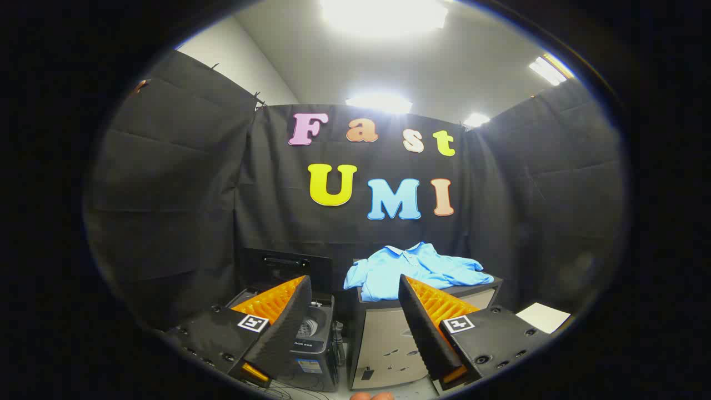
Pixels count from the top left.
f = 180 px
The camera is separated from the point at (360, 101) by 243.7 cm.
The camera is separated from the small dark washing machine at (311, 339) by 32.4 cm.
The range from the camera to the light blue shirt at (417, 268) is 46.7 cm.
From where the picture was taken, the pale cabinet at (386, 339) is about 30.7 cm away.
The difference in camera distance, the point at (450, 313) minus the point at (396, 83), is -196.5 cm.
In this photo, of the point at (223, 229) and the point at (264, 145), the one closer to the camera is the point at (223, 229).
